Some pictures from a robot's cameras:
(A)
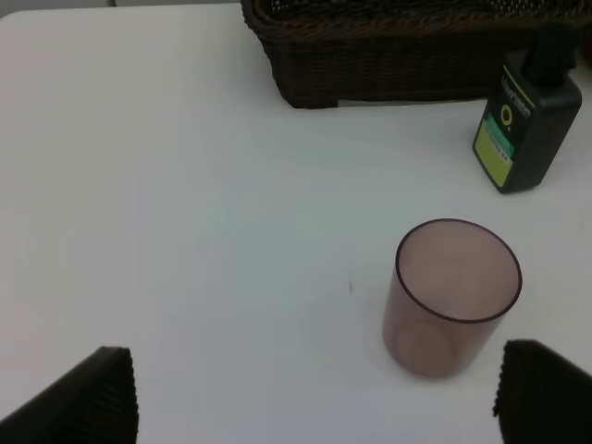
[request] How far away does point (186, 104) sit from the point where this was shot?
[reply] 21.4 inches
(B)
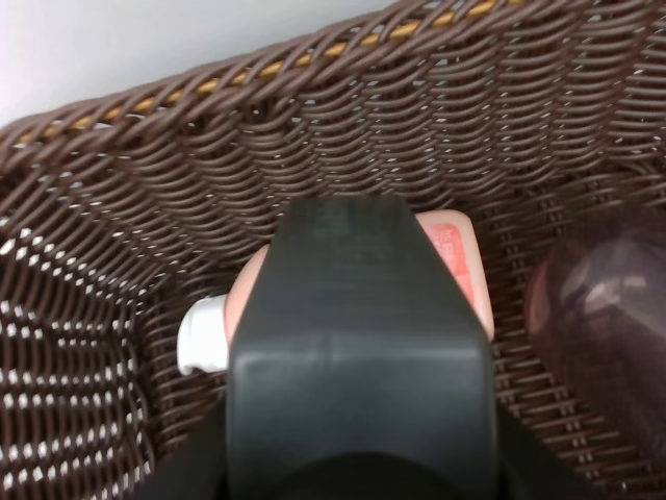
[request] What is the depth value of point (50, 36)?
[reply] 11.4 inches
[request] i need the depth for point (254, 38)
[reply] 11.6 inches
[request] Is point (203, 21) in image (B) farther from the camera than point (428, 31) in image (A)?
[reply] No
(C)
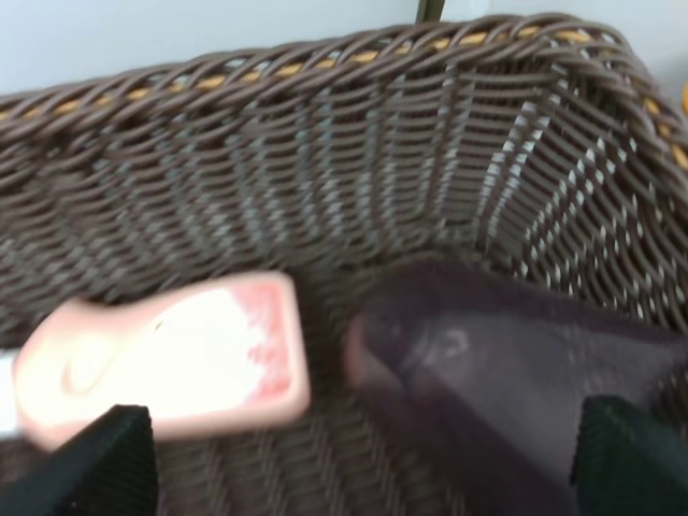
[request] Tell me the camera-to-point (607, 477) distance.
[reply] 4.1 inches
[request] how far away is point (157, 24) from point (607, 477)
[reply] 11.7 inches
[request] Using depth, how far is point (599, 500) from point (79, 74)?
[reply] 12.4 inches
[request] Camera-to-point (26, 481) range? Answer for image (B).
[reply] 9.4 inches
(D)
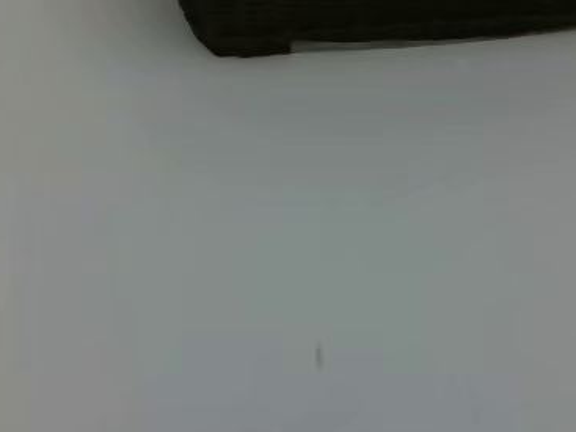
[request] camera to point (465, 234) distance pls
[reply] 18.2 inches
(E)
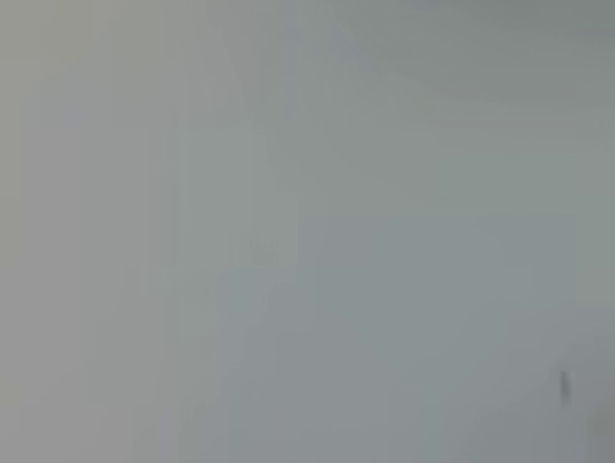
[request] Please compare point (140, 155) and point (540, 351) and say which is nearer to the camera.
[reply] Point (540, 351)
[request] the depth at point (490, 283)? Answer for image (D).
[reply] 17.4 inches
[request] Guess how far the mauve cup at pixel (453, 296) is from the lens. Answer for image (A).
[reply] 14.5 inches
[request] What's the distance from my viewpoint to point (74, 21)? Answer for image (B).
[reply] 11.3 inches
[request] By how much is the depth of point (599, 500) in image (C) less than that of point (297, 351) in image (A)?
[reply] 10.6 inches
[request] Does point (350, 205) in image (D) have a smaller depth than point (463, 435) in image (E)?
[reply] No
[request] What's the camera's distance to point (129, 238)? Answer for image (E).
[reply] 18.0 inches
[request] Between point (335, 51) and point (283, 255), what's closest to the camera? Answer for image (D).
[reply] Point (283, 255)
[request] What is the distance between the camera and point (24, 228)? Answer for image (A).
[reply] 17.4 inches
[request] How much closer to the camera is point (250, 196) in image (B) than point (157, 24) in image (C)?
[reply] 2.7 inches
